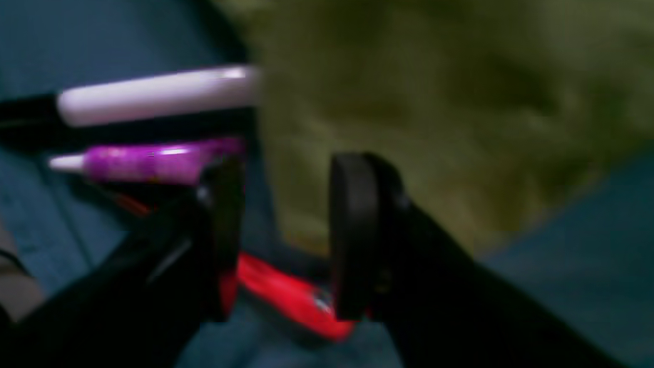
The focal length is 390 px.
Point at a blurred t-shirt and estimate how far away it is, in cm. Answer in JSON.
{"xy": [476, 64], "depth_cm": 12.8}
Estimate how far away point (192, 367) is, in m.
0.198
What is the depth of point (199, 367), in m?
0.197
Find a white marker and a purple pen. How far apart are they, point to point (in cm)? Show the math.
White marker: pixel (155, 96), depth ≈ 16.6 cm
Purple pen: pixel (148, 161), depth ≈ 17.1 cm
Offset across the image ≈ 2.7 cm
Depth offset = 17.1 - 16.6 = 0.5 cm
Total distance = √(offset across the image² + depth offset²) = √(2.7² + 0.5²) = 2.7 cm
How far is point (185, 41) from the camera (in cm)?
17.5
